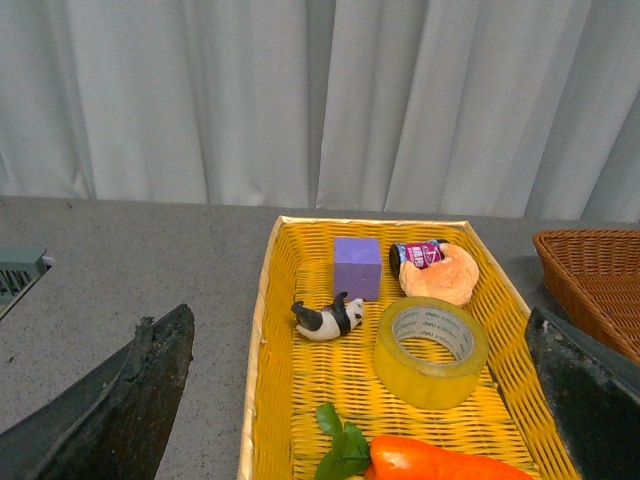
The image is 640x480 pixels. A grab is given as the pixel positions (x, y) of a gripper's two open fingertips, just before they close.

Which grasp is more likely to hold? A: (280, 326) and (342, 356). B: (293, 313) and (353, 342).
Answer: B

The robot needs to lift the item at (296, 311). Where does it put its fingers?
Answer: [[318, 309], [344, 343]]

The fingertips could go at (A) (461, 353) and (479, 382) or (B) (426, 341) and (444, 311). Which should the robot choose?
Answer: B

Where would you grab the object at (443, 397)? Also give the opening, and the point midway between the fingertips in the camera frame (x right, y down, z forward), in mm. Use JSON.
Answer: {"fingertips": [[451, 360], [488, 375]], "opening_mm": 37, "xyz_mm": [152, 123, 402]}

